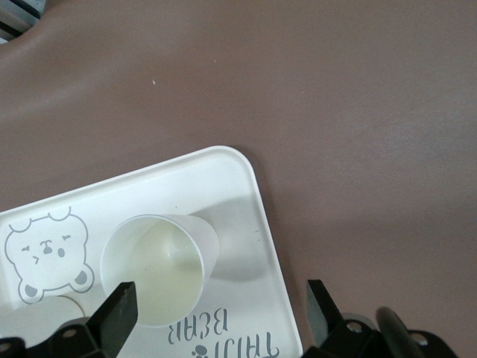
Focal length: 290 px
How far the fingers are from the tray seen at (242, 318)?
=> 125 millimeters
